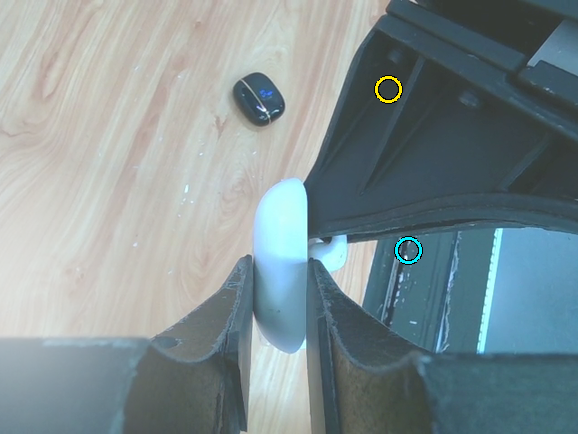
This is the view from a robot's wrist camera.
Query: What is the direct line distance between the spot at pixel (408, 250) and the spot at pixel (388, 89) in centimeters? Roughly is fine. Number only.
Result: 35
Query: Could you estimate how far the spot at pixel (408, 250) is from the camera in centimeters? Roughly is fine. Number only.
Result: 45
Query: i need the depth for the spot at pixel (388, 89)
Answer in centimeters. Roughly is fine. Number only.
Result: 13
